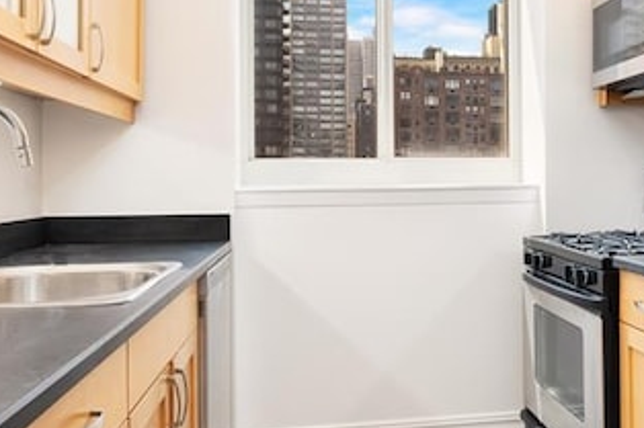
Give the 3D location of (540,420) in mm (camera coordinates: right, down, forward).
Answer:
(792, 753, 2457)

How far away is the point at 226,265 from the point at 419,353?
87 cm

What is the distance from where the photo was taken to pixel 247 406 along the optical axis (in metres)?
2.80

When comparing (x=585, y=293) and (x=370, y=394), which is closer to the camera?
(x=585, y=293)

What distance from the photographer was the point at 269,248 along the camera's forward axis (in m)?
2.76

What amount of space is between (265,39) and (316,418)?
1.56m

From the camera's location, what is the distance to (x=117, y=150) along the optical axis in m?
2.66

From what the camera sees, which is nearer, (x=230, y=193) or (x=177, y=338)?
(x=177, y=338)

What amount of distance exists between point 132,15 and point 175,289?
1.34m

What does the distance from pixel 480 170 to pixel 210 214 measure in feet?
3.81

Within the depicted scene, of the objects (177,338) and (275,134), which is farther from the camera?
(275,134)

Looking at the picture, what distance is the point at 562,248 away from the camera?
85.9 inches

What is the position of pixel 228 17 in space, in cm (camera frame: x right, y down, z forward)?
(-33, -73, 265)

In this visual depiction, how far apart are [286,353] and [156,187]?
793 millimetres

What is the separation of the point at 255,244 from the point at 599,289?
4.43 feet

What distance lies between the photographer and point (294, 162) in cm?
298

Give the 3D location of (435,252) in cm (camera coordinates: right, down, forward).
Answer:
(46, 16, 279)

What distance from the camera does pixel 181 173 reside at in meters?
2.67

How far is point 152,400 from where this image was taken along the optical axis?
4.79 ft

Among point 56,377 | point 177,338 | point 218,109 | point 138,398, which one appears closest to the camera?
point 56,377

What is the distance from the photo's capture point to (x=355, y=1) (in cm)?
300

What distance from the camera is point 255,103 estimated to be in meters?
2.97

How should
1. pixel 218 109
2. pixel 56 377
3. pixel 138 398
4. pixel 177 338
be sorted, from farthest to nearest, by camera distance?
1. pixel 218 109
2. pixel 177 338
3. pixel 138 398
4. pixel 56 377
